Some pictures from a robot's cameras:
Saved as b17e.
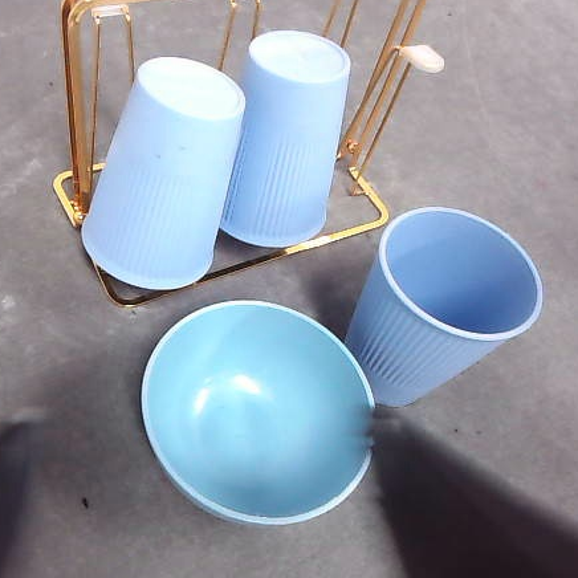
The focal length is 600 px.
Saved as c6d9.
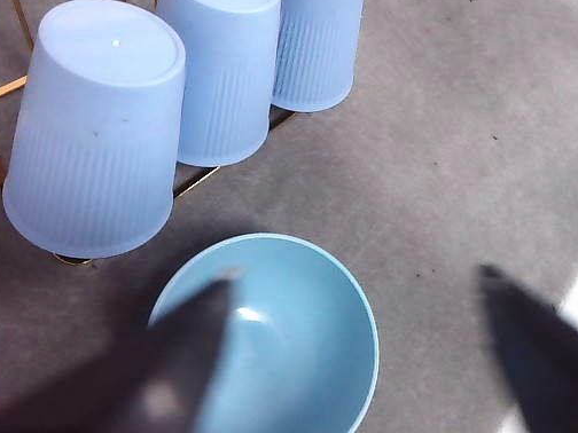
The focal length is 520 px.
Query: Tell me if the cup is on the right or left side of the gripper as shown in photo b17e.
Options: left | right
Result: right
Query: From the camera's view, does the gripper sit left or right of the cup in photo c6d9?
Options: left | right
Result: right
